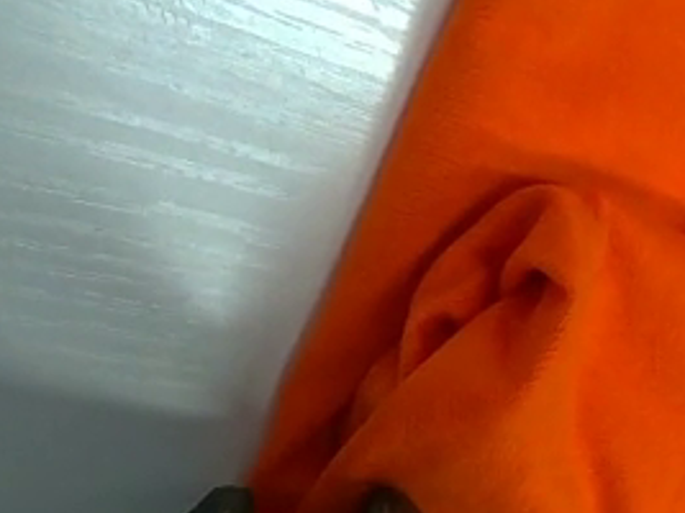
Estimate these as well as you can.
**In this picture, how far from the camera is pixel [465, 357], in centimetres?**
14.4 cm

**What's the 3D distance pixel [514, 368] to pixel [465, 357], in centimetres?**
0.7 cm

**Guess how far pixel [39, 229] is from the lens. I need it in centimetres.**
12.5 cm

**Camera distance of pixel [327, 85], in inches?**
5.5 in

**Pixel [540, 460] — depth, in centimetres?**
14.8 cm

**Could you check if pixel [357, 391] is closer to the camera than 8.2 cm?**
No

